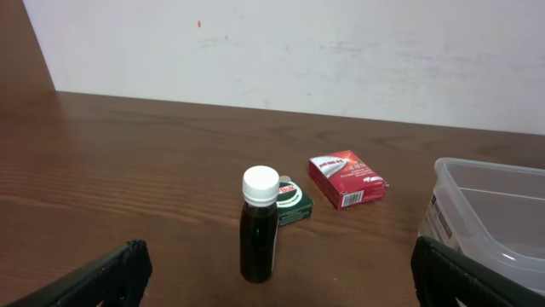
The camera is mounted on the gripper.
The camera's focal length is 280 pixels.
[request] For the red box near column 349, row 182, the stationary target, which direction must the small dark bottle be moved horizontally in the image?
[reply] right
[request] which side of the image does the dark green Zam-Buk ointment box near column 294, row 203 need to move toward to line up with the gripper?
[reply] left
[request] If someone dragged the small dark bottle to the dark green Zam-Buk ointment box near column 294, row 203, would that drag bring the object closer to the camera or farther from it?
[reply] farther
